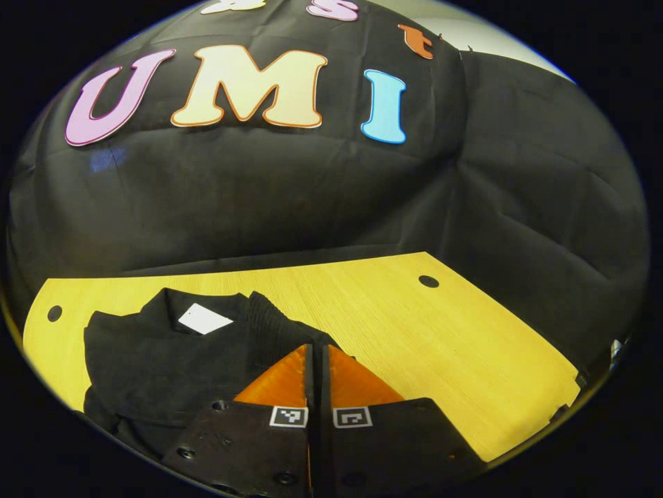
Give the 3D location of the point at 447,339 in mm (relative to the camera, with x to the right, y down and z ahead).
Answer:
(192, 166, 293)

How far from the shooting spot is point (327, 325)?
30.2 cm

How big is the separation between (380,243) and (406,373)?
19.52 inches

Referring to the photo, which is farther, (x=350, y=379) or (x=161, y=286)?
(x=161, y=286)

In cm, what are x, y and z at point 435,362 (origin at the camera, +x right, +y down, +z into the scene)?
(15.2, 18.2, 25.0)

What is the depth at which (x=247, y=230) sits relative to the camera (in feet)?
1.539

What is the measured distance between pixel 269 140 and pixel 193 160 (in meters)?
0.166

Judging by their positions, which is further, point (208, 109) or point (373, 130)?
point (373, 130)

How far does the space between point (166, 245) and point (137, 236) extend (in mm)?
81

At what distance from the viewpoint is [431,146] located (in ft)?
1.884

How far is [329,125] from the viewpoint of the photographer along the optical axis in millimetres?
434

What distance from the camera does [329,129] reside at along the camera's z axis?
0.438 meters

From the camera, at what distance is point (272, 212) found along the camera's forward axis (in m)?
0.474

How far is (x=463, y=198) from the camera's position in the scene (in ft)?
2.174

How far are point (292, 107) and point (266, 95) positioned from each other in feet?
0.223

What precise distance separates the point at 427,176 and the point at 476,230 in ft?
0.878

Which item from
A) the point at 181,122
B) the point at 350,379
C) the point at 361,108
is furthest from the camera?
the point at 361,108

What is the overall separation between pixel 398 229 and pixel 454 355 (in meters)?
0.491

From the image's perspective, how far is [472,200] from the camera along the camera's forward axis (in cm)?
63.2

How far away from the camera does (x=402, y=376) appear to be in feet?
0.744

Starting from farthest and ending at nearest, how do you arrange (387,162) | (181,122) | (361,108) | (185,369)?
(387,162)
(361,108)
(181,122)
(185,369)

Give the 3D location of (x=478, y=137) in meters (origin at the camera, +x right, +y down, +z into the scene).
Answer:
(0.533, -0.452, 0.551)

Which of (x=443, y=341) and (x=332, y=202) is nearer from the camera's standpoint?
(x=443, y=341)
